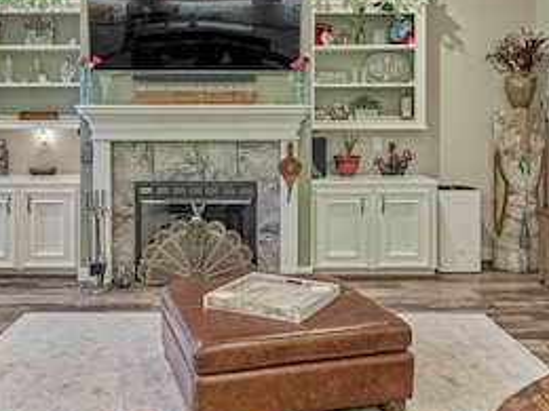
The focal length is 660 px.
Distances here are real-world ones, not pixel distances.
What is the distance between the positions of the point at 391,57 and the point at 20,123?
123 inches

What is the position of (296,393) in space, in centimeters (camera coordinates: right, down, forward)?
(8, 73, 274)

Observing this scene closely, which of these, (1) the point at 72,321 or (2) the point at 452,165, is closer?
(1) the point at 72,321

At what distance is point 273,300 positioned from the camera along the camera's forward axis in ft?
9.60

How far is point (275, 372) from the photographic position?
2.70m

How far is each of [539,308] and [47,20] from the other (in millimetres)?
4327

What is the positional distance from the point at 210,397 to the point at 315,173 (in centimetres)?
302

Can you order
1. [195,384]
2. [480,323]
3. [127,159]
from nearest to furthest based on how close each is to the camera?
1. [195,384]
2. [480,323]
3. [127,159]

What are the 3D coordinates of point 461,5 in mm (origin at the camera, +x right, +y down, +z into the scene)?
(1595, -1723, 5532)

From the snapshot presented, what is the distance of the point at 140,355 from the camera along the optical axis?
359 centimetres

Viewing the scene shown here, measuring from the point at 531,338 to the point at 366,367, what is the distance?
157cm

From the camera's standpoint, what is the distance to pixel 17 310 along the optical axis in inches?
172

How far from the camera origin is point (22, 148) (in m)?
5.59

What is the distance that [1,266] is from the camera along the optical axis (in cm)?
515

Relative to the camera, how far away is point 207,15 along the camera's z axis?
15.9 feet

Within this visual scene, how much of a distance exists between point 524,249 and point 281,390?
11.1 ft

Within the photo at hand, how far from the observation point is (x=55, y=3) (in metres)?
5.07

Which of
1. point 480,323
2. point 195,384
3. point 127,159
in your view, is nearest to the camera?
point 195,384

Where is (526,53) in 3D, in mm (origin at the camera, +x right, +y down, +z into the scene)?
(2062, -1258, 5374)

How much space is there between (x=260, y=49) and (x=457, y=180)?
209 cm

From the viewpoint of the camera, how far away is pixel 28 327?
13.1ft

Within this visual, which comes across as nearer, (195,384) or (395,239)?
(195,384)
